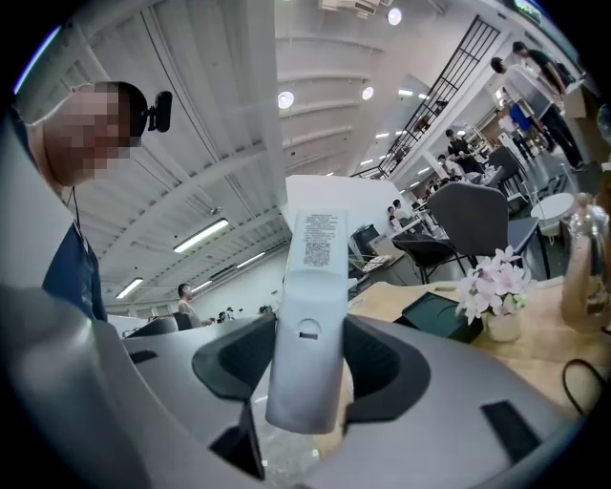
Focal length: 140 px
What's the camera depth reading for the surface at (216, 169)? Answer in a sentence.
I'd say 5.1 feet.
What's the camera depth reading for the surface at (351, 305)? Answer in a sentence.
I'd say 3.3 feet.
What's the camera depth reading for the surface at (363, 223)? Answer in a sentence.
I'd say 12.1 feet.
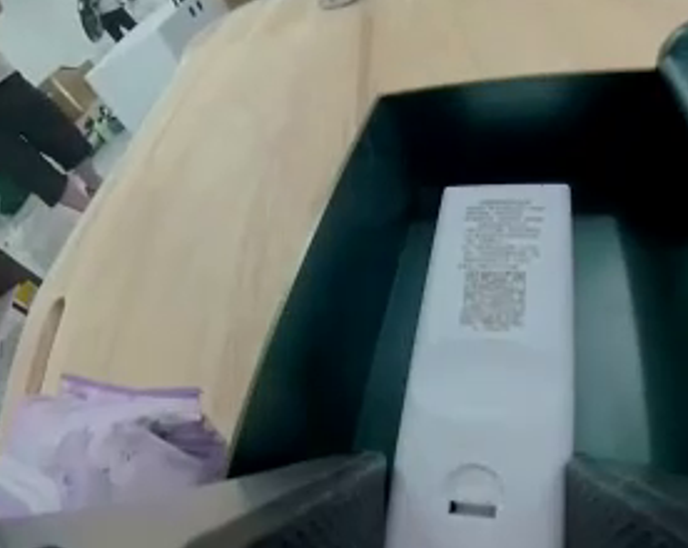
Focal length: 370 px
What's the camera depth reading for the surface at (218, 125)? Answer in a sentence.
I'd say 1.1 feet.
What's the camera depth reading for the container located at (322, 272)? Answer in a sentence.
I'd say 0.4 feet.
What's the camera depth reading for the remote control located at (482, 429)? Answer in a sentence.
I'd say 0.3 feet.
